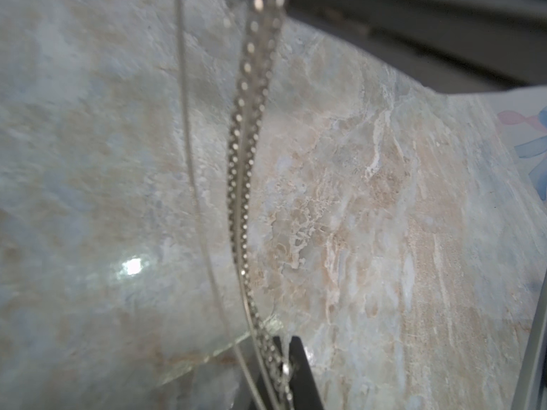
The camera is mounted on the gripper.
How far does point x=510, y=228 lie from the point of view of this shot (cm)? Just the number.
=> 28.3
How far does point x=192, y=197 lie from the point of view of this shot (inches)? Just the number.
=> 4.0
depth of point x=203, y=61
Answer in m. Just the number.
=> 0.130
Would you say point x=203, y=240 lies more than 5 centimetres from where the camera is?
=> yes
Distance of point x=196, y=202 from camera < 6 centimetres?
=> no
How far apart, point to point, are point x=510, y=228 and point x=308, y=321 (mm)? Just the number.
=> 333
